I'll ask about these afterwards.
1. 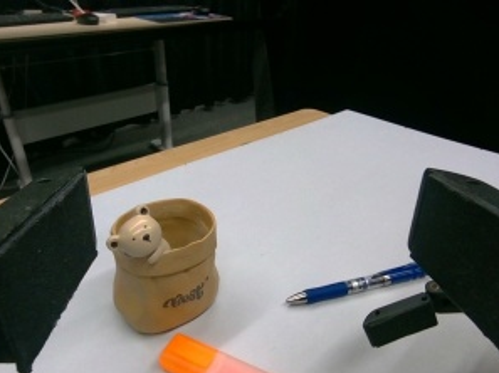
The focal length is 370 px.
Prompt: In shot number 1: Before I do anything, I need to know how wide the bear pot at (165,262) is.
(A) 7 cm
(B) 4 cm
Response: A

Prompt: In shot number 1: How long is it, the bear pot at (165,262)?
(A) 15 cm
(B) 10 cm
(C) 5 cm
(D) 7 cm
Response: B

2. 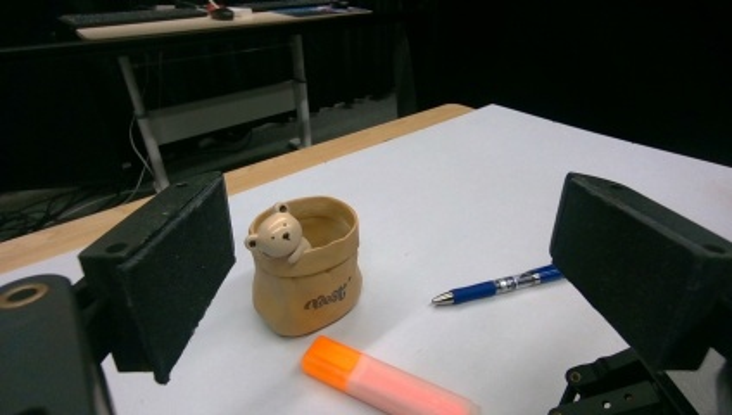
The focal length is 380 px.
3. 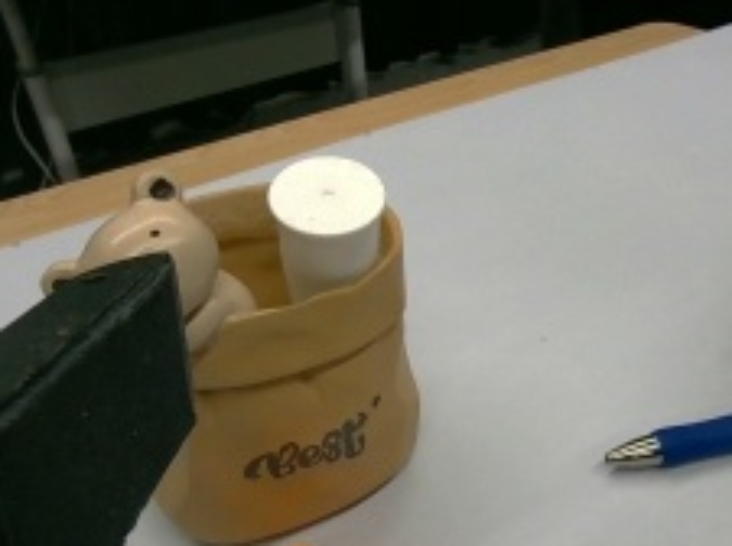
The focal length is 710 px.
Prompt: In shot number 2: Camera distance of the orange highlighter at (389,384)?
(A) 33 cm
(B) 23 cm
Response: B

